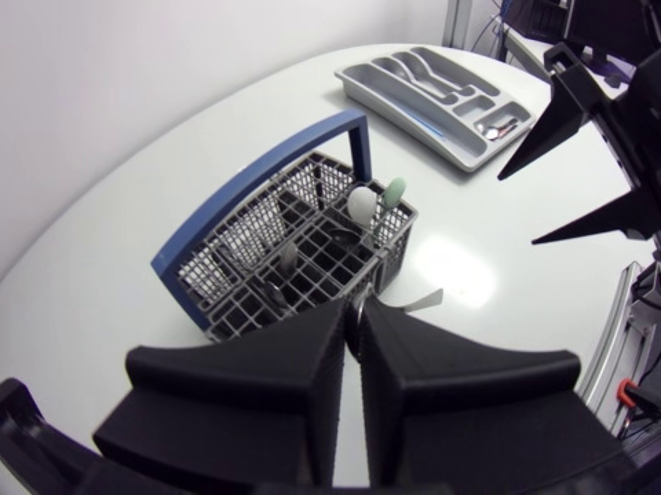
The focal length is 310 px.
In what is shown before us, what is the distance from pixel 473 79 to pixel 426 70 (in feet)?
0.375

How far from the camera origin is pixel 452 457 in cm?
3.1

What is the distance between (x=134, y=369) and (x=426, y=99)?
614 mm

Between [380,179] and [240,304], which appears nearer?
[240,304]

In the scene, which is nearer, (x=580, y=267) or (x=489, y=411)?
(x=489, y=411)

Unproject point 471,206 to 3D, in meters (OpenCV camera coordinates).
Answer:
(0.217, -0.061, 0.444)

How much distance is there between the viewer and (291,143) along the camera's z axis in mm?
216

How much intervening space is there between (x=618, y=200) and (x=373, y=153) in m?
0.432

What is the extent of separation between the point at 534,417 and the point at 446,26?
1.052m

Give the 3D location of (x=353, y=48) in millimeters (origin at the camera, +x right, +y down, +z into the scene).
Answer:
(57, -574, 771)

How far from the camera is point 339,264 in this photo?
0.273 metres

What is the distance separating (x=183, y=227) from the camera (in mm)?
189

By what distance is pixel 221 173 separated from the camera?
51.9 centimetres

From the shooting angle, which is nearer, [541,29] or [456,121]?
[456,121]

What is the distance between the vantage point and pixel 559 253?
1.262 feet

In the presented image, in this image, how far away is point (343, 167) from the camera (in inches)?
13.26

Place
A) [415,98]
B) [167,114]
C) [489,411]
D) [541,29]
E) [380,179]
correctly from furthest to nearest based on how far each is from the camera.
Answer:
[541,29] → [167,114] → [415,98] → [380,179] → [489,411]

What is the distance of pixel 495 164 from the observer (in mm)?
490

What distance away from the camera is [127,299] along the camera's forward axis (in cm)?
40.2

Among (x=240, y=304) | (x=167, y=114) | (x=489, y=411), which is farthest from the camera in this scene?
(x=167, y=114)

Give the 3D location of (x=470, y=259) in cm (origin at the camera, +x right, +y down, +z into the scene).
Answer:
(19.1, 1.8, 39.8)

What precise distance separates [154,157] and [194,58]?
23.5cm

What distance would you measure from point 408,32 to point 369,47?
320mm
